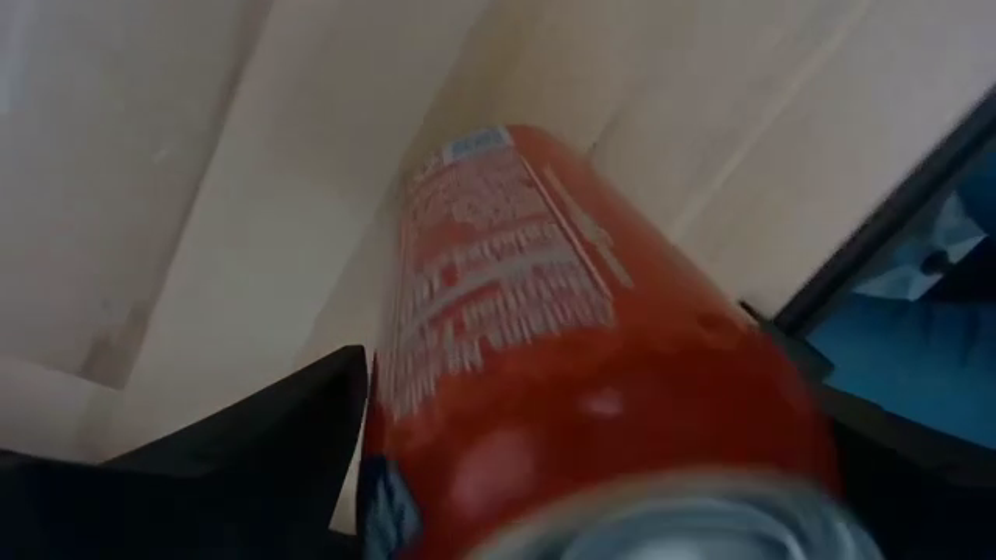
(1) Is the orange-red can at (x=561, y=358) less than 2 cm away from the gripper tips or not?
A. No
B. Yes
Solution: A.
